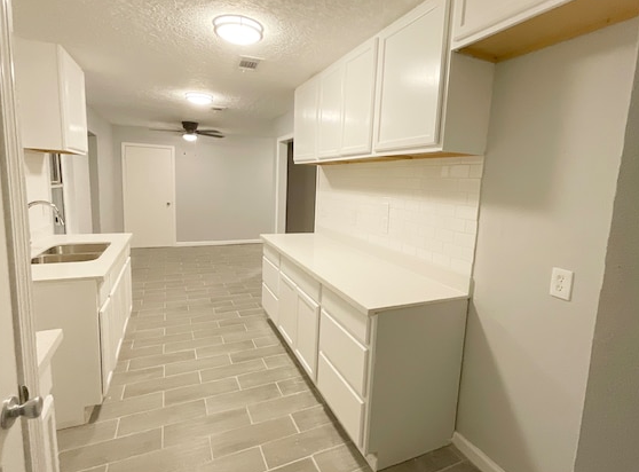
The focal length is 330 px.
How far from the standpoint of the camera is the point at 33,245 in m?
2.68

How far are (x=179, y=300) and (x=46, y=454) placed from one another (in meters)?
3.00

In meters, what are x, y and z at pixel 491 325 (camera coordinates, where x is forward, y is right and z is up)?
(1.66, 0.87, -0.45)

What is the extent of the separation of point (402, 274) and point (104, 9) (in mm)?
2332

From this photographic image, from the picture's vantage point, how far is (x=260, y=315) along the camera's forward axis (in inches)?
140

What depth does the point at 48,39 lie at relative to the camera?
2.31 metres

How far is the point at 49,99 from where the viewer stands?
7.90 feet

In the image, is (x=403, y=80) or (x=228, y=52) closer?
(x=403, y=80)

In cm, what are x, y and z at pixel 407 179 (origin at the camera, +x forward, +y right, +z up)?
(226, 61, 40)

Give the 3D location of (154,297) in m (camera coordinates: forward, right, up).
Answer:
(3.94, -1.90, -0.70)

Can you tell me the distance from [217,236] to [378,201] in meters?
4.99

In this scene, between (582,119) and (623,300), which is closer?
(623,300)

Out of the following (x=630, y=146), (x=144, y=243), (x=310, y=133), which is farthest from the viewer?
(x=144, y=243)

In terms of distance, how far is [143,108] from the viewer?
14.7ft

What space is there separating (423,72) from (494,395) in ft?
5.47

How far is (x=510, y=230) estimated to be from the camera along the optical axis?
1.55m

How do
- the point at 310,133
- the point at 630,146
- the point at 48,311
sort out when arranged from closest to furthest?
1. the point at 630,146
2. the point at 48,311
3. the point at 310,133

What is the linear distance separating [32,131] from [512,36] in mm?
3022

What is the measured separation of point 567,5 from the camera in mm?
1051

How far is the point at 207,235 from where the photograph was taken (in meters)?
6.81

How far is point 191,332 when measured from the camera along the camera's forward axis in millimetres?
3125

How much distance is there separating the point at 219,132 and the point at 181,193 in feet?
4.53

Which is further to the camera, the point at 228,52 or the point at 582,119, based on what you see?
the point at 228,52
